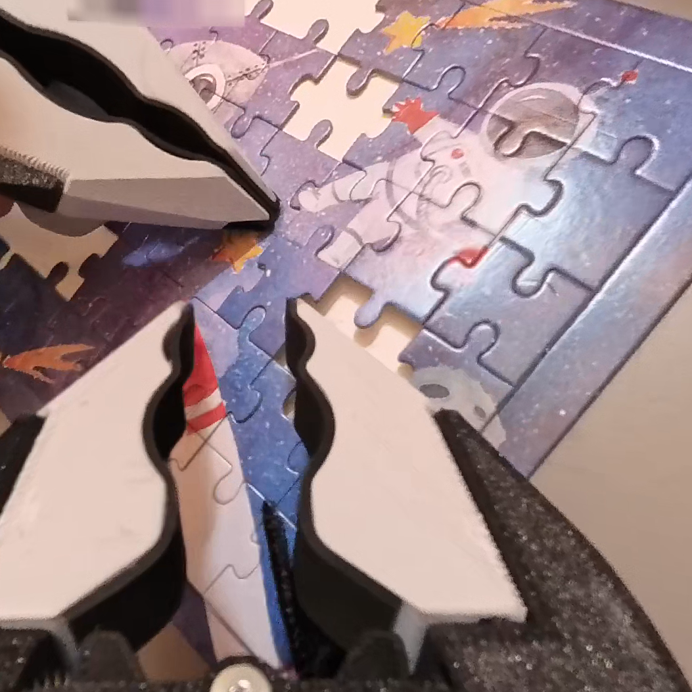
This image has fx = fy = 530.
What depth does the camera see the surface at (245, 53) at (cm)?
19.4
What depth does the camera see the surface at (528, 267) at (cm)?
15.4
What depth does the camera see the surface at (529, 254) at (cm)?
15.5
What depth does the camera see the surface at (685, 461) at (cm)?
13.5
What depth does the camera see the surface at (144, 363) at (cm)?
10.0
What depth does the camera see the surface at (4, 141) at (cm)?
11.2
What is the Euclidean distance between the surface at (529, 254) and the surface at (605, 193) (cm)?
2.4
